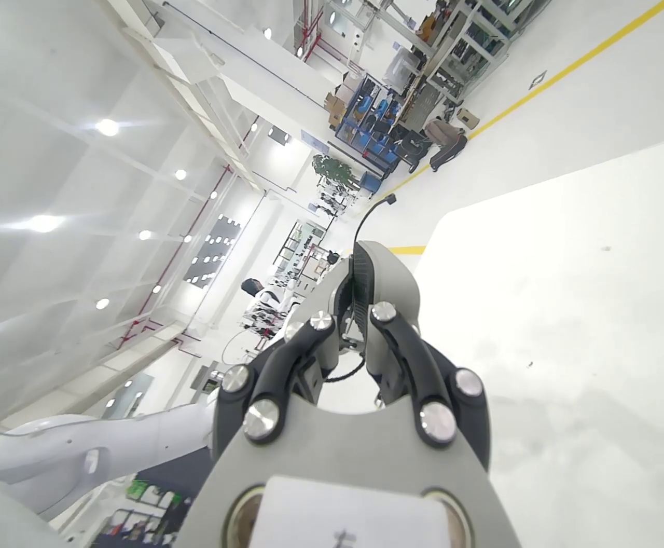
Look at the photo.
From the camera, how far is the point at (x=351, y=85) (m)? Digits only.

4.48

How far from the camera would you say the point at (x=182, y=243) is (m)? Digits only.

7.01

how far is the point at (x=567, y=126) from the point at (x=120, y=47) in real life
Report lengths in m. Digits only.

6.51

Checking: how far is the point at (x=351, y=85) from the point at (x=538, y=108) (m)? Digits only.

3.76

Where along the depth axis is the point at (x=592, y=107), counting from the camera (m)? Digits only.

1.34

